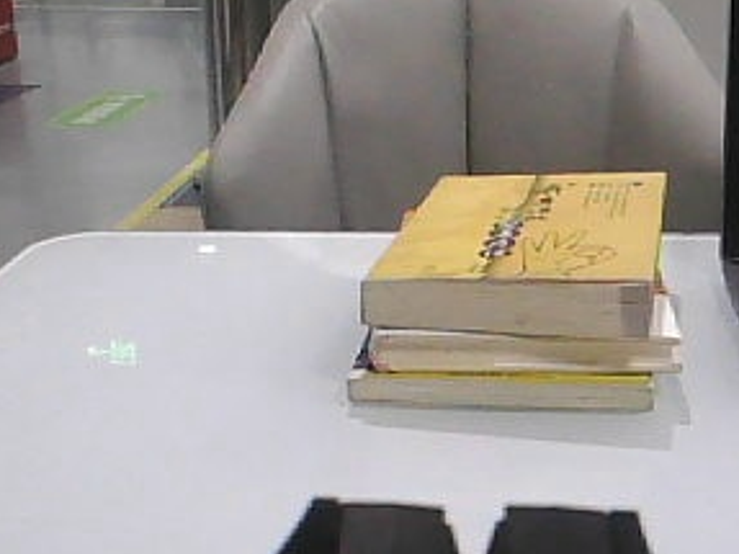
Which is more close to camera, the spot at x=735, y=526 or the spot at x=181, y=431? Between the spot at x=735, y=526 and the spot at x=181, y=431, the lens is nearest to the spot at x=735, y=526.
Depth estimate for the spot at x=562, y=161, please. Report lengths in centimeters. The photo places the spot at x=562, y=161 at a depth of 116.3 cm.
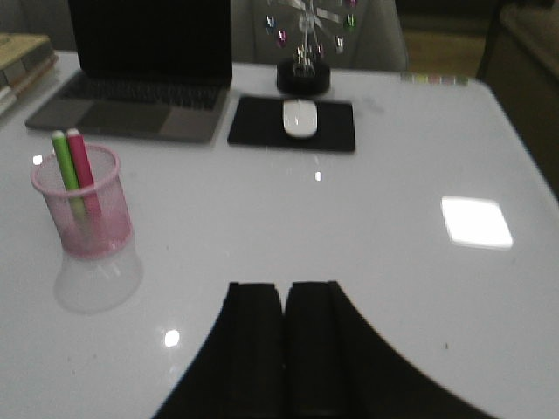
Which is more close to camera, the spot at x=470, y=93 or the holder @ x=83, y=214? Between the spot at x=470, y=93 and the holder @ x=83, y=214, the lens is nearest to the holder @ x=83, y=214.
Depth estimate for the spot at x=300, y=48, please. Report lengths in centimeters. The photo places the spot at x=300, y=48 at a depth of 81.9 cm.
